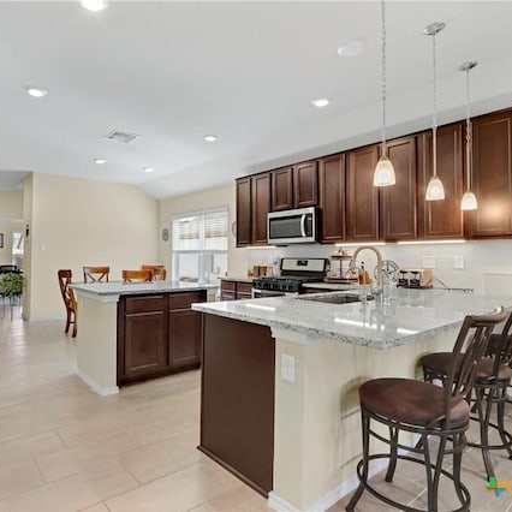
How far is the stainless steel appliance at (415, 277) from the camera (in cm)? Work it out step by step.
Edges: (397, 278), (433, 278)
True size ~ 36.8 cm
Size in pixels = 433 - 397 = 36 px
Focal length ~ 370 px
Depth = focal length * true size / size in pixels = 370 * 36.8 / 36 = 378.2 cm
